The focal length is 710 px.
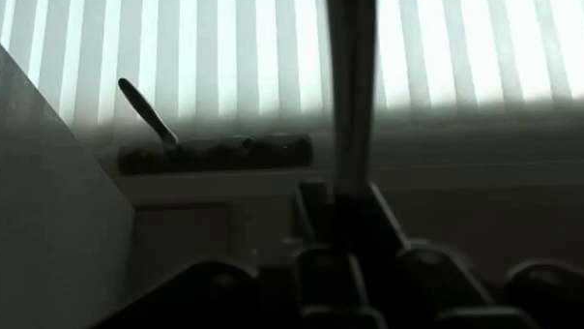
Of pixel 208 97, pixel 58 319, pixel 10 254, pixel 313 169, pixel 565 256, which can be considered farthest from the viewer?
pixel 208 97

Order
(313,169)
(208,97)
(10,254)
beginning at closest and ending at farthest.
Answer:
(10,254) < (313,169) < (208,97)

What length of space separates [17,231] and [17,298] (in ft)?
0.151

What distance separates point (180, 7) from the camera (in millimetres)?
1001

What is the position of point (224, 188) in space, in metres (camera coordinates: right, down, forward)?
(-0.079, 0.027, 0.822)

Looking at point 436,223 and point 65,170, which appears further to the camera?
point 436,223

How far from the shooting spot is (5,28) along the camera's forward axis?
3.339 feet

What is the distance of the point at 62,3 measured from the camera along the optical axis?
3.364 ft

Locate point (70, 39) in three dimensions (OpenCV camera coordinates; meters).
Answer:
(-0.324, -0.183, 1.000)

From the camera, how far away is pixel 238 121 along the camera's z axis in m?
0.924

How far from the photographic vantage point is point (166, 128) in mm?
884

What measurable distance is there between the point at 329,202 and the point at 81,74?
887 mm

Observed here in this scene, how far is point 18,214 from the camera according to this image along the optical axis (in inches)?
18.74

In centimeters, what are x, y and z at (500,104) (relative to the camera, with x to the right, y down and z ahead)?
(25.2, -7.5, 91.2)

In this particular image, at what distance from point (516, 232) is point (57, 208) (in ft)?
1.566

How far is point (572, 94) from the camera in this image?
913 mm

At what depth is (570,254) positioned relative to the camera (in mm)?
762

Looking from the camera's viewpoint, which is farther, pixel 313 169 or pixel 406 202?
pixel 313 169

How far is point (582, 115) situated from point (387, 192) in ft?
0.890

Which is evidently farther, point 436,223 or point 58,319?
point 436,223

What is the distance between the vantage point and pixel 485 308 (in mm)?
109

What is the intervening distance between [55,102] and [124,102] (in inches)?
3.95

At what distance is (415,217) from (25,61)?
0.591 metres
